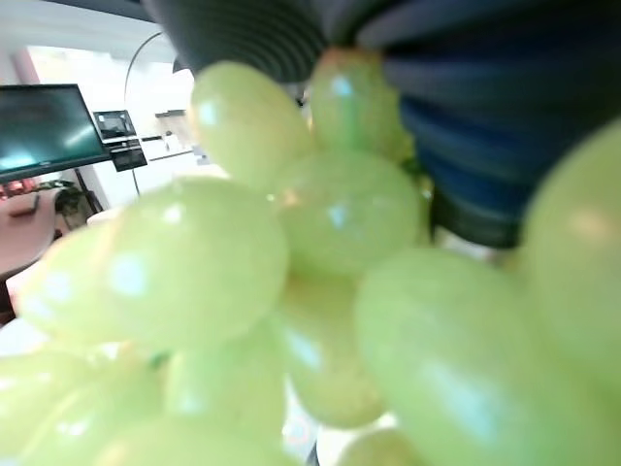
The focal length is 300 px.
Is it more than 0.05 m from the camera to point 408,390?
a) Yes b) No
a
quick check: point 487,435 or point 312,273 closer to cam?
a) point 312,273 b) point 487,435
b
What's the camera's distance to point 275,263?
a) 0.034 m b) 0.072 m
b
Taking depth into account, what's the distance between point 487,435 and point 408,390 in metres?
0.016 m
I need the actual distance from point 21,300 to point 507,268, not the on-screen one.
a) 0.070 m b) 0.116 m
b
